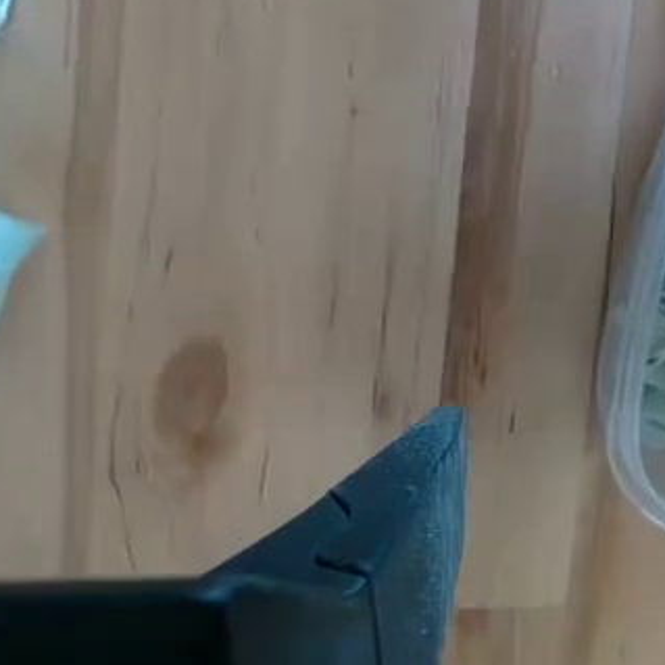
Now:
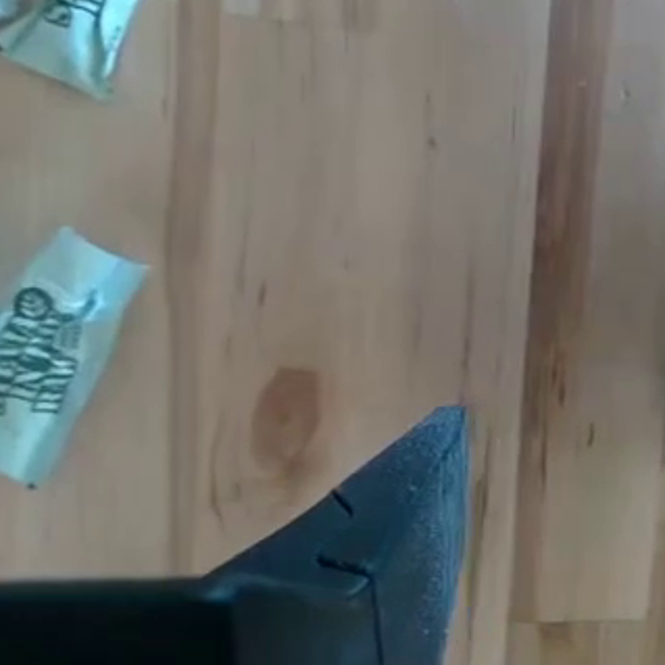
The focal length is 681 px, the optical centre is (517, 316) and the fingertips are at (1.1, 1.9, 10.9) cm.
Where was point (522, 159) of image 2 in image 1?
[448, 133]
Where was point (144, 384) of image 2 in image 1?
[37, 351]
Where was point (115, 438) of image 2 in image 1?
[1, 406]
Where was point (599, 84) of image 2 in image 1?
[531, 57]
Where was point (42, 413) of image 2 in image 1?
out of view
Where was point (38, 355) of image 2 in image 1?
out of view
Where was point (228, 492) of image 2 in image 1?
[128, 468]
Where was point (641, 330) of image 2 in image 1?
[567, 312]
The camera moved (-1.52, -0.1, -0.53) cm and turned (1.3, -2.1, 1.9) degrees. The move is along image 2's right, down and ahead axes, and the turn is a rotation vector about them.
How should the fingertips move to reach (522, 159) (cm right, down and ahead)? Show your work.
In image 1: (448, 133)
Lens distortion: small
With the camera's turn undone = (448, 133) rotated by (-1.3, 2.1, -1.9) degrees = (468, 152)
Parallax in x = 468 - 522 = -54 px
Pixels from centre = 468 - 517 = -49 px
Depth = (focal length × move right - pixels from centre × move ahead) / parallax = (681 × (-1.52) - (-49) × (-0.53)) / (-54) = (-1035.12 - 25.97) / (-54) = -1061.09 / (-54) = 19.6 cm
Right of the camera = (x - centre x) × depth / focal length = (522 - 517) × 19.6 / 681 = 0.1 cm
Down from the camera = (y - centre y) × depth / focal length = (159 - 316) × 19.6 / 681 = -4.5 cm
Offset = (right, down, depth) - fingertips = (0.1, -4.5, 19.6) - (1.1, 1.9, 10.9) = (-1.0, -6.4, 8.7) cm
If I closed now, would that point be between the fingertips? no
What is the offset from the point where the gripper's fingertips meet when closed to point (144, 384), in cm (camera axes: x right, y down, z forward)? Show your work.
In image 1: (37, 351)
Lens distortion: small
With the camera's turn undone = (37, 351) rotated by (-1.3, 2.1, -1.9) degrees = (74, 381)
Parallax in x = 74 - 144 = -70 px
Pixels from centre = 74 - 517 = -443 px
Depth = (focal length × move right - pixels from centre × move ahead) / parallax = (681 × (-1.52) - (-443) × (-0.53)) / (-70) = (-1035.12 - 234.79) / (-70) = -1269.91 / (-70) = 18.1 cm
Right of the camera = (x - centre x) × depth / focal length = (144 - 517) × 18.1 / 681 = -9.9 cm
Down from the camera = (y - centre y) × depth / focal length = (384 - 316) × 18.1 / 681 = 1.8 cm
Offset = (right, down, depth) - fingertips = (-9.9, 1.8, 18.1) - (1.1, 1.9, 10.9) = (-11.0, -0.1, 7.2) cm
If I closed now, would that point be between the fingertips? no
